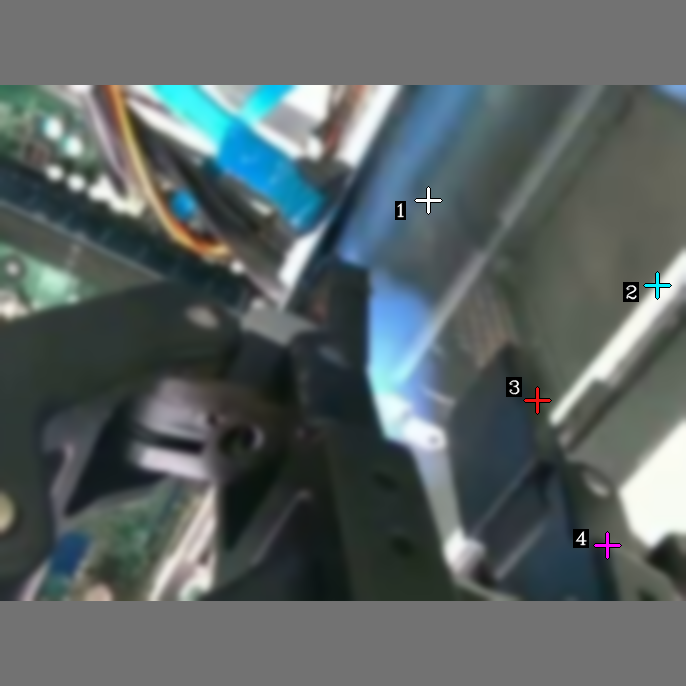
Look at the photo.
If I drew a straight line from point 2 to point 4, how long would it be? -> 10.5 cm
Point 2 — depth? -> 18.3 cm
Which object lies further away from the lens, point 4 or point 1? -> point 1
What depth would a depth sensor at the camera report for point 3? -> 13.4 cm
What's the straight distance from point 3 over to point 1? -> 7.0 cm
